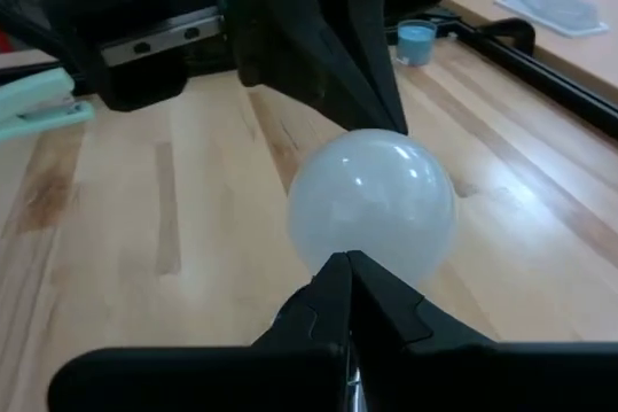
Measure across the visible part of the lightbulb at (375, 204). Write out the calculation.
True span ~ 6.4 cm
Opposite edges: (289, 195), (455, 214)
Span in pixels = sqrt((455 - 289)**2 + (214 - 195)**2) = 167 px
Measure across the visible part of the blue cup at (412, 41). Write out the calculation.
True span ~ 4.4 cm
Opposite edges: (398, 41), (432, 43)
Span in pixels = sqrt((432 - 398)**2 + (43 - 41)**2) = 34 px
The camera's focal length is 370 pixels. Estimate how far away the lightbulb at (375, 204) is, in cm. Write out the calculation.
Distance = focal length * true span / span in pixels = 370 * 6.4 / 167 = 14.2 cm
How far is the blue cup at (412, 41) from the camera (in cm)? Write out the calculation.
Distance = focal length * true span / span in pixels = 370 * 4.4 / 34 = 47.9 cm
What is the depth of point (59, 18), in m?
0.121
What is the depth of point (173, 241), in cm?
28.8
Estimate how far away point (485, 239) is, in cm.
28.4
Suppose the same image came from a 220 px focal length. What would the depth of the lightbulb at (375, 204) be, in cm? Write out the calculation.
Distance = focal length * true span / span in pixels = 220 * 6.4 / 167 = 8.4 cm
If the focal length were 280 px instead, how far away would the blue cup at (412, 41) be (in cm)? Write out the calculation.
Distance = focal length * true span / span in pixels = 280 * 4.4 / 34 = 36.2 cm
